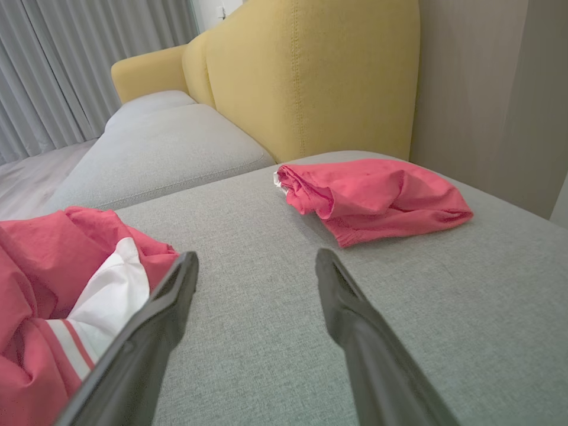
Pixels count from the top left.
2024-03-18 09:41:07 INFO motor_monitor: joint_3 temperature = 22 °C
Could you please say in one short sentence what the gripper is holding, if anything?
The gripper isn't holding anything between its fingers.
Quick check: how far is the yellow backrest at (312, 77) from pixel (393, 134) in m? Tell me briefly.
approx 0.243 meters
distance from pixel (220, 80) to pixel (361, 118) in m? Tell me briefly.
Looks like 0.796 meters.
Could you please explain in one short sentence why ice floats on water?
Ice floats because it is less dense than liquid water.
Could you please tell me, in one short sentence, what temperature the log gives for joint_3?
The log gives a temperature of 22 °C for joint_3.
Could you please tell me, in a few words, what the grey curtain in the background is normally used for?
Covering a window
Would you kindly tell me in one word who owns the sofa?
I'm sorry, but the photo can't show who owns the sofa, so I can't tell.
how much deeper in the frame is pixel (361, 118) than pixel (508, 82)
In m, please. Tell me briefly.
Roughly 0.111 meters.
